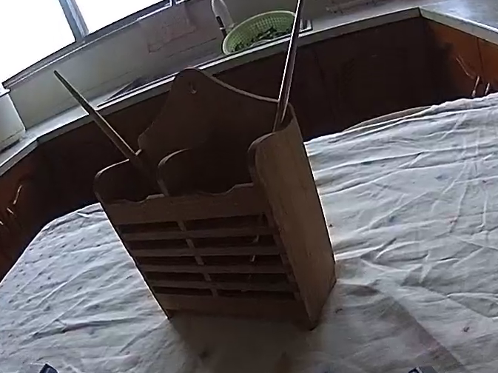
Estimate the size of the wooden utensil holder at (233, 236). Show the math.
Real size ≈ 18.8 cm
Edges: (174, 82), (243, 316)
Size in pixels = √((243 − 174)² + (316 − 82)²) = 244 px
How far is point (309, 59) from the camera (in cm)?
132.9
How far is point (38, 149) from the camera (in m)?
1.635
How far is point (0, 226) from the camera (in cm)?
138.0
